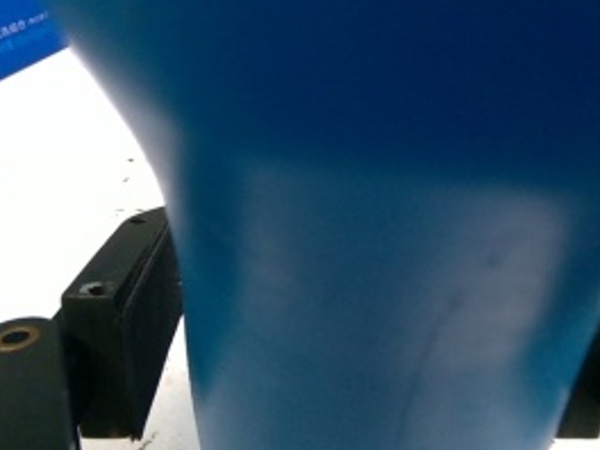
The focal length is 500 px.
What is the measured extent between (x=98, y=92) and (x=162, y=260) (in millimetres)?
258

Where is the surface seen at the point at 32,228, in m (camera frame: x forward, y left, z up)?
(0.213, 0.119, -0.002)

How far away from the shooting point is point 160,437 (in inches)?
5.79

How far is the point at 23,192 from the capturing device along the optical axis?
0.23m

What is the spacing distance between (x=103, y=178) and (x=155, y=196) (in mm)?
32

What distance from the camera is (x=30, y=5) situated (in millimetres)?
323

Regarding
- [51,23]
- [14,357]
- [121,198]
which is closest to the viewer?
[14,357]

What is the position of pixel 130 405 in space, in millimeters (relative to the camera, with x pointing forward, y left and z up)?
(72, 25, -27)

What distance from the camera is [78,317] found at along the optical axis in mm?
69

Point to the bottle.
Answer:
(385, 282)

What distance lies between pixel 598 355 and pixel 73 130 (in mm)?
271

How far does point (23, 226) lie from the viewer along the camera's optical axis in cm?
21.5

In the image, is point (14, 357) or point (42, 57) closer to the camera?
point (14, 357)

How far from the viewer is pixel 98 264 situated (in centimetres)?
7.7

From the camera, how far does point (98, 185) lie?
0.23 m

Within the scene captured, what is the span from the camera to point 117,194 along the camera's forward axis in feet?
0.76

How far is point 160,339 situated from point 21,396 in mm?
32
